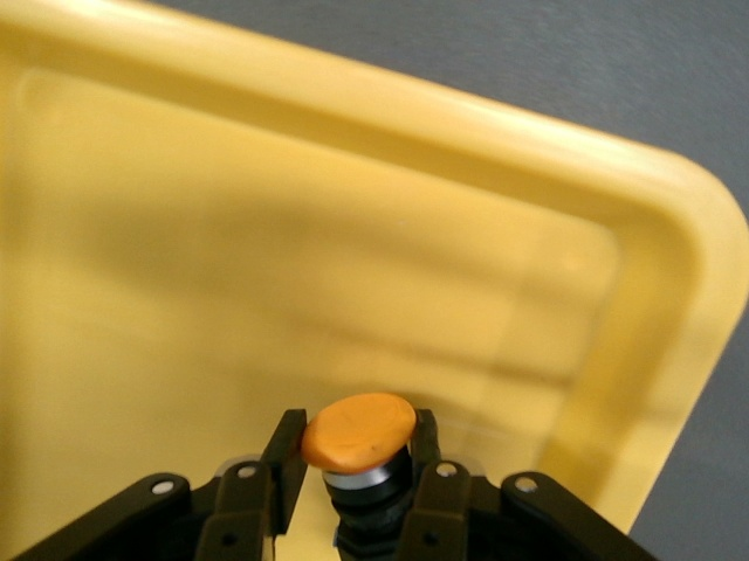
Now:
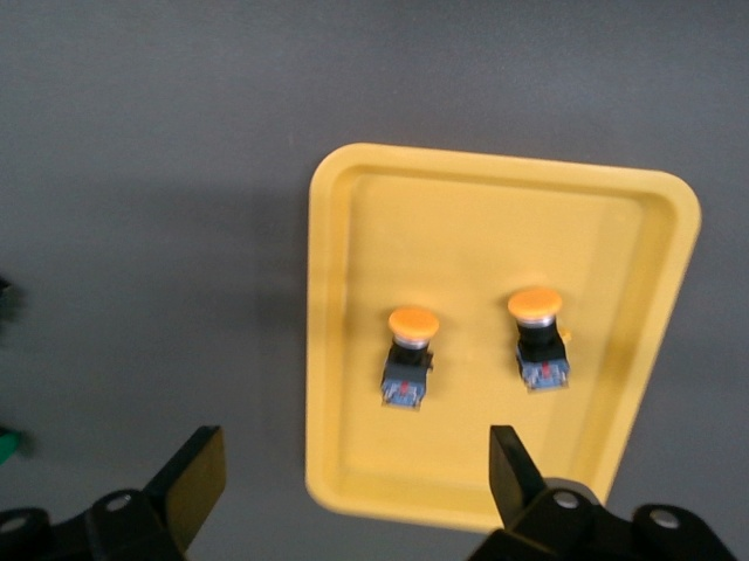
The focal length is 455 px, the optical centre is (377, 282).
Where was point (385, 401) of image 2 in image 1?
out of view
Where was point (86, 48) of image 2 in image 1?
out of view
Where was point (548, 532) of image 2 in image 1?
on the gripper
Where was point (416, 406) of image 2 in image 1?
out of view
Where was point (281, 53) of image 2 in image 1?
out of view
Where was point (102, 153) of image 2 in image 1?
out of view
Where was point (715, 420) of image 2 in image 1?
out of view
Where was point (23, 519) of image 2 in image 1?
on the gripper
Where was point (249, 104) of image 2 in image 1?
out of view
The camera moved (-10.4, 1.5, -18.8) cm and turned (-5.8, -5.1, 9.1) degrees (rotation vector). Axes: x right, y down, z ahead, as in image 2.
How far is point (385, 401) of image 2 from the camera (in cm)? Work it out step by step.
In image 1: out of view, so can't triangulate
Estimated depth ≈ 37.6 cm
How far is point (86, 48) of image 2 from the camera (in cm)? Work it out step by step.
In image 1: out of view, so can't triangulate
Estimated depth ≈ 33.1 cm
